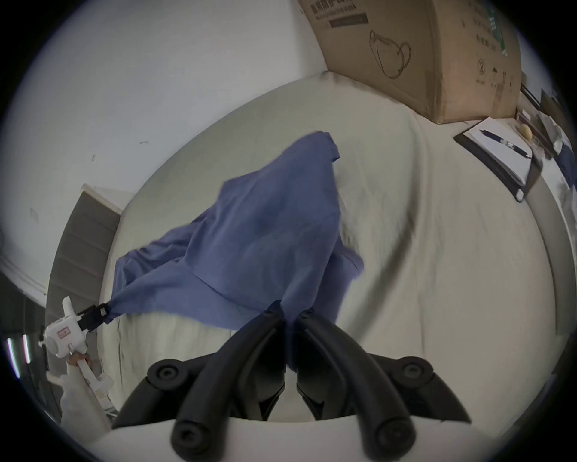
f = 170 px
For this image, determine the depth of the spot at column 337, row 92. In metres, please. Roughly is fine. 0.36 metres
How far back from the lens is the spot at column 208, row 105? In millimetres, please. 559 millimetres
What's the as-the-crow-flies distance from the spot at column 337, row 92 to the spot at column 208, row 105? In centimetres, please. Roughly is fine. 55 centimetres
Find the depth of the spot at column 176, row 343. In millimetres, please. 205 millimetres
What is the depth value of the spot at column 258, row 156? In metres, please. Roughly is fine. 0.32 metres
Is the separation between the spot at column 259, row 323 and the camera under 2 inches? No
